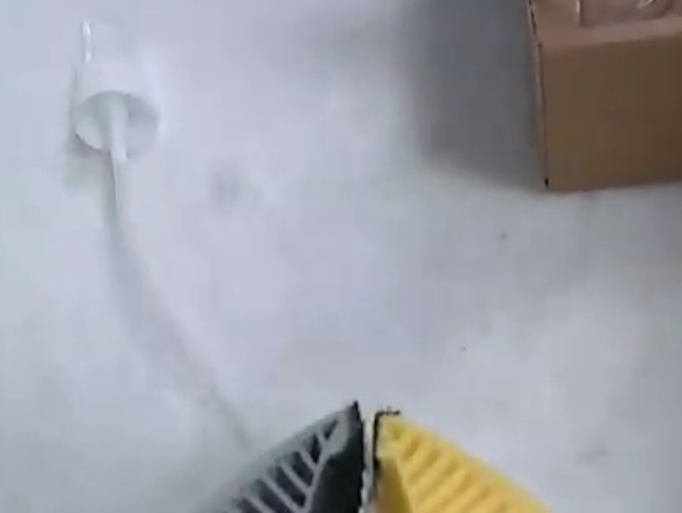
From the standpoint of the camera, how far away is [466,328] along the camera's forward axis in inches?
8.43

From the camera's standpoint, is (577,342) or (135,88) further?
(135,88)

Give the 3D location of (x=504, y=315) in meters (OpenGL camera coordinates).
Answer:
(0.047, -0.017, -0.214)

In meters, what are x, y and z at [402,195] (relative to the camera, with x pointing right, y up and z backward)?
(0.019, 0.019, -0.239)

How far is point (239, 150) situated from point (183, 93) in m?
0.035

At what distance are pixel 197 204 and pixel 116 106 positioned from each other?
50 mm

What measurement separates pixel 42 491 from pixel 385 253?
11.8 centimetres

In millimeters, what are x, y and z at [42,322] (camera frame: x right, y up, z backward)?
(-92, -21, -245)

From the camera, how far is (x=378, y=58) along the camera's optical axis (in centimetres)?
26.8

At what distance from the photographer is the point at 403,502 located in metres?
0.110

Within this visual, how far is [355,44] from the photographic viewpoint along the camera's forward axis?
0.273m

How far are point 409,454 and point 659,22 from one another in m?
0.124

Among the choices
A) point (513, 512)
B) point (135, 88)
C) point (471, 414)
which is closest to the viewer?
point (513, 512)

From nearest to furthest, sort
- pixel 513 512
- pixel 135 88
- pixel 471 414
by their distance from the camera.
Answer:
pixel 513 512 < pixel 471 414 < pixel 135 88

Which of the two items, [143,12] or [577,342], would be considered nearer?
[577,342]

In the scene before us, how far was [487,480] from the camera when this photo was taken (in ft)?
0.361

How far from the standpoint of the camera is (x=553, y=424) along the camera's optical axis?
19.6 cm

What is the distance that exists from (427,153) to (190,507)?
12.7cm

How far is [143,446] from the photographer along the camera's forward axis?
21.9cm

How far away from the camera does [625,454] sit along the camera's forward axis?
190 mm

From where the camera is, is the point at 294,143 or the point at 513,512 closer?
the point at 513,512

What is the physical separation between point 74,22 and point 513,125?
0.178 meters

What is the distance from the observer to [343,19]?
28.1 centimetres
